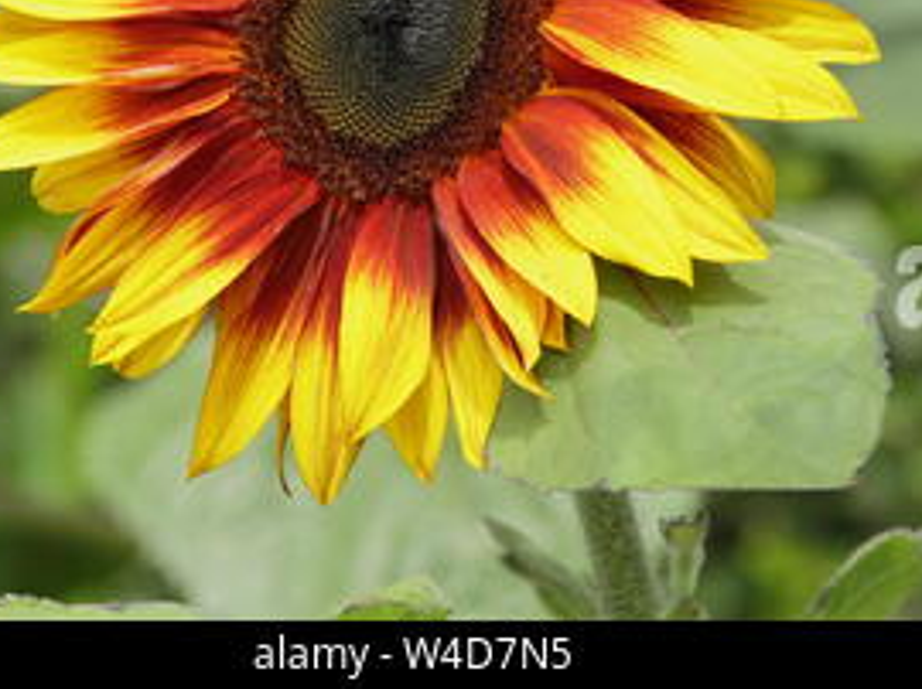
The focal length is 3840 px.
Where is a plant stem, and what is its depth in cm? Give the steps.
Position in the image: (616, 557)
Opposite edges: (595, 489), (636, 619)
Size in the image = sqrt((636 - 595)**2 + (619 - 489)**2) = 136 px
Real size ~ 1.9 cm
Depth = focal length * real size / size in the image = 3840 * 1.9 / 136 = 53.6 cm
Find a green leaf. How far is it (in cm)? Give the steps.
Position in the image: (288, 526)
Opposite edges: (90, 472), (575, 561)
Size in the image = sqrt((575 - 90)**2 + (561 - 472)**2) = 493 px
Real size ~ 9.1 cm
Depth = focal length * real size / size in the image = 3840 * 9.1 / 493 = 70.9 cm
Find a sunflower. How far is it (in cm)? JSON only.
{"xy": [404, 52], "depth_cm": 51.2}
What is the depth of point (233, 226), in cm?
50.2
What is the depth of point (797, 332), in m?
0.493
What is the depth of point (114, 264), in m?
0.503
